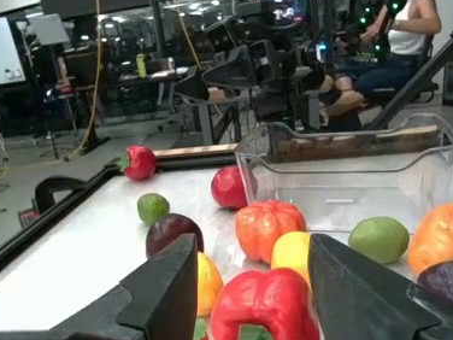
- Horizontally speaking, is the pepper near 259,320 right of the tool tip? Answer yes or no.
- Yes.
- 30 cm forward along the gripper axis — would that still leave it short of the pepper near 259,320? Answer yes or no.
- No.
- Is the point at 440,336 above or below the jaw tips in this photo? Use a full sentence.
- The point at 440,336 appears below the jaw tips in the photo.
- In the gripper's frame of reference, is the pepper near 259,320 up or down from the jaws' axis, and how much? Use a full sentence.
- In the wrist camera image, the vertical offset of the pepper near 259,320 from the gripper's pointing line is 12.3 cm down.
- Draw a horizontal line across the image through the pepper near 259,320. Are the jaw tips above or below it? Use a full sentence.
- In the image, the jaw tips are above the pepper near 259,320.
